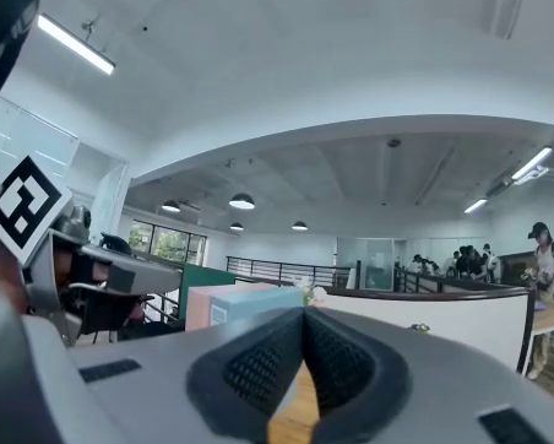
Camera distance of the spot at pixel (200, 304)? Answer in centimeters.
31
how far away is the pink box at pixel (201, 299) from the camera in this shot
Answer in centimeters.
31
Tell me how far it is between the pink box at pixel (201, 299) and the spot at pixel (180, 61). Answer in centimeters.
335
What is the distance between the camera and the spot at pixel (178, 167)? Answer in centimeters.
234
What's the depth to the spot at pixel (401, 133)? Answer in centimeters.
112
What's the distance to the spot at pixel (340, 112) from the camera position? Answer in centimeters.
122
From this vantage point, how far off is the spot at pixel (170, 216)? Answer in centimeters.
570
How far from the spot at pixel (401, 133) is the spot at pixel (200, 304)? Answer in centimeters.
157
